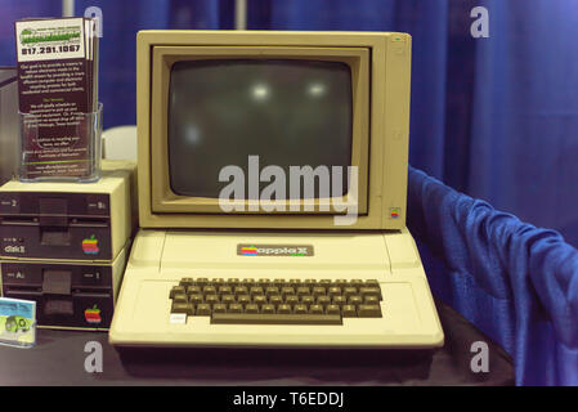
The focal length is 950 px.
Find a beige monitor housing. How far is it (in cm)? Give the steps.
Pixel: (366, 131)
Endpoints: (139, 126), (407, 121)
Apparent size = √((407 - 139)² + (126 - 121)²) = 268 px
True size ≈ 36.3 cm
Distance from the camera = focal length × true size / apparent size = 950 × 36.3 / 268 = 128.7 cm
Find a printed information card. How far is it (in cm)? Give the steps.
Pixel: (57, 94)
Endpoints: (55, 175), (57, 19)
Apparent size = √((57 - 55)² + (175 - 19)²) = 156 px
True size ≈ 20.4 cm
Distance from the camera = focal length × true size / apparent size = 950 × 20.4 / 156 = 124.2 cm
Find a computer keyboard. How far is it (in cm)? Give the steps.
Pixel: (274, 301)
Endpoints: (169, 296), (380, 301)
Apparent size = √((380 - 169)² + (301 - 296)²) = 211 px
True size ≈ 26.4 cm
Distance from the camera = focal length × true size / apparent size = 950 × 26.4 / 211 = 118.9 cm
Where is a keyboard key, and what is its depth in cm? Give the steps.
Pixel: (276, 318)
Endpoints: (211, 318), (341, 321)
Apparent size = √((341 - 211)² + (321 - 318)²) = 130 px
True size ≈ 15.9 cm
Distance from the camera = focal length × true size / apparent size = 950 × 15.9 / 130 = 116.2 cm
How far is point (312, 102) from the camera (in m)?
1.302
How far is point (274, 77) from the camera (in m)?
1.293
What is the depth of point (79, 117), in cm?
126.0
